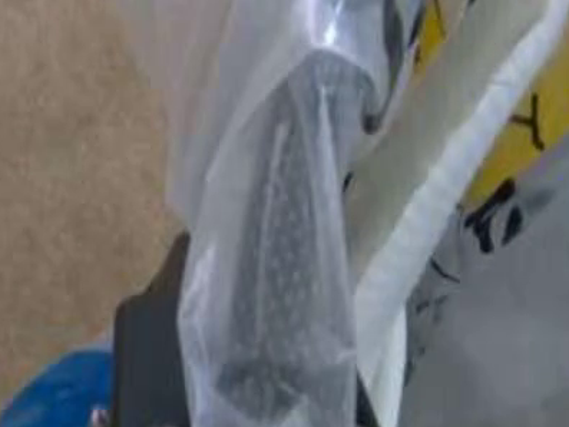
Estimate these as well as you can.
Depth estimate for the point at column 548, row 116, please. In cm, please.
Depth: 19.7 cm.

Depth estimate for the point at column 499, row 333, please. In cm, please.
Depth: 25.0 cm.

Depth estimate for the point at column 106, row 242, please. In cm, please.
Depth: 56.2 cm.

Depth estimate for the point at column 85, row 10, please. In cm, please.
Depth: 65.2 cm.

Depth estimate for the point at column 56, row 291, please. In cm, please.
Depth: 52.4 cm.

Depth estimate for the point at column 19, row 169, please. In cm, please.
Depth: 55.2 cm.

